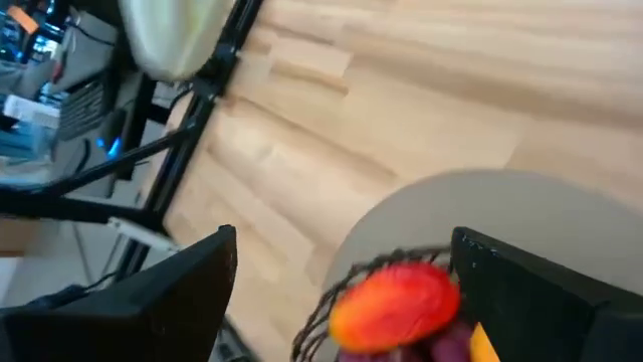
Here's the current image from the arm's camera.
Q1. Say the depth of the surface at (591, 20).
(a) 31.6 cm
(b) 10.8 cm
(c) 53.9 cm
(d) 18.5 cm
A1. a

Q2. Is the surface at (77, 95) less than 68 cm away from where the picture was taken?
(a) No
(b) Yes
A2. a

Q3. does the surface at (69, 278) exceed 100 cm in distance from the camera
(a) Yes
(b) No
A3. a

Q4. depth of the surface at (419, 200)
(a) 266.3 cm
(b) 38.2 cm
(c) 73.0 cm
(d) 139.4 cm
A4. b

Q5. What's the camera depth reading for the surface at (425, 25)?
(a) 29.7 cm
(b) 43.0 cm
A5. b

